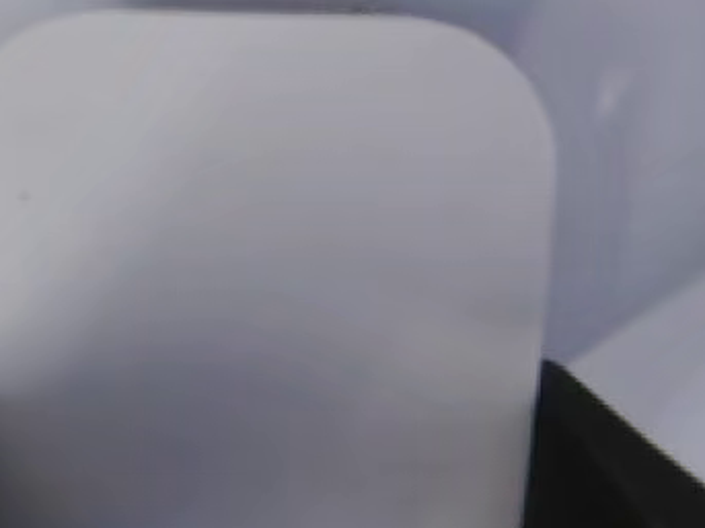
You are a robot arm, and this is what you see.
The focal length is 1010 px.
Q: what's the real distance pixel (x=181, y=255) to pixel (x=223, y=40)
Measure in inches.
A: 0.9 inches
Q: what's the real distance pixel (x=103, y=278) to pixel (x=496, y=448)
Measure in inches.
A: 1.8 inches
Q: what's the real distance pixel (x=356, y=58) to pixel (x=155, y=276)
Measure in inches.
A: 1.2 inches
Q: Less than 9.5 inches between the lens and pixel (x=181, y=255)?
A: yep
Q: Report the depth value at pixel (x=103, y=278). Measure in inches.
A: 3.9 inches
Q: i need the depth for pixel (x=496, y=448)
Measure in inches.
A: 4.3 inches
